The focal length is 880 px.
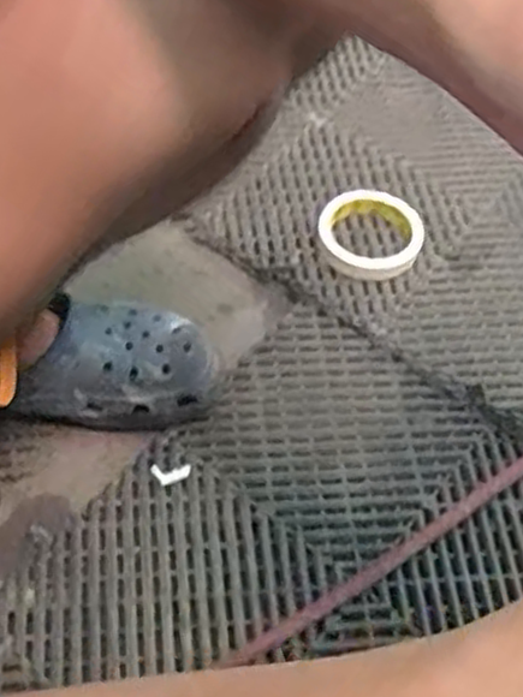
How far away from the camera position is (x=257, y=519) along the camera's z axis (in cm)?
67.3

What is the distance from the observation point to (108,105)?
40.8 centimetres

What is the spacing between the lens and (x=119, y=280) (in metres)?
0.827

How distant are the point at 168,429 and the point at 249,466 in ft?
0.239

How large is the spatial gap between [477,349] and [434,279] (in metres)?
0.081

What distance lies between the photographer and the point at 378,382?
0.759 meters

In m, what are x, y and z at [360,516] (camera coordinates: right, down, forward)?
(0.077, 0.131, 0.679)

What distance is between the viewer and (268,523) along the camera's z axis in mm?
672

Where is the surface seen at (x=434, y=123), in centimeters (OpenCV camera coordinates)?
(17.9, -23.3, 92.6)

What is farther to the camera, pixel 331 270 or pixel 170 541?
pixel 331 270

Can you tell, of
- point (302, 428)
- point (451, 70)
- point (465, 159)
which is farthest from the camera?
point (465, 159)

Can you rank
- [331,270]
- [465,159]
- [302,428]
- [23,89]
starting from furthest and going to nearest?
[465,159], [331,270], [302,428], [23,89]

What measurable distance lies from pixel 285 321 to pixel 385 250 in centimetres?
11.7

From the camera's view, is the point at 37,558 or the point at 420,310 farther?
the point at 420,310

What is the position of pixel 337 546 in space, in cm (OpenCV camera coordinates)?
(5.8, 15.2, 66.8)

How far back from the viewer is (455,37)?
0.848 feet

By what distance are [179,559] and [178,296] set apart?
26.6 centimetres

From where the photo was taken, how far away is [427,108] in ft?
3.072

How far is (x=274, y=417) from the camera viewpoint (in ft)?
2.376

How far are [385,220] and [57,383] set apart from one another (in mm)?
345

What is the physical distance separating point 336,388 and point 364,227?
0.560 ft

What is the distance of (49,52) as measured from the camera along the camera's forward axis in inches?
15.81

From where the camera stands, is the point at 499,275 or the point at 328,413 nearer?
the point at 328,413
